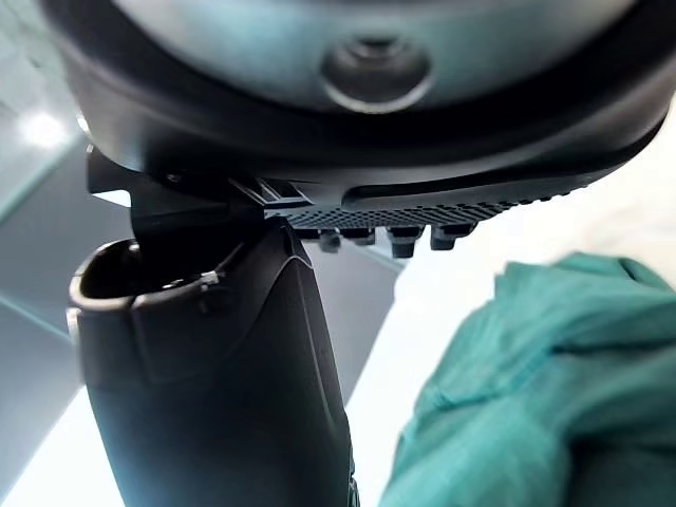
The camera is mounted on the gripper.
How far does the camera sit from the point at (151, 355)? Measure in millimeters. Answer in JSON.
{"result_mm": 50}

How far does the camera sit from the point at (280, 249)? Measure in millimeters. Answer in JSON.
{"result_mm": 66}

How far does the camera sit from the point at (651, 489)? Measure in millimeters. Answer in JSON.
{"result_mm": 100}

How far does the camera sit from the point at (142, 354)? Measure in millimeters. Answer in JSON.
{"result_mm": 50}

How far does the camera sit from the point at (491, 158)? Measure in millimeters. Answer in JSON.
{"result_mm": 53}

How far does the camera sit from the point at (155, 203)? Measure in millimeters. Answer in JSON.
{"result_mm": 60}

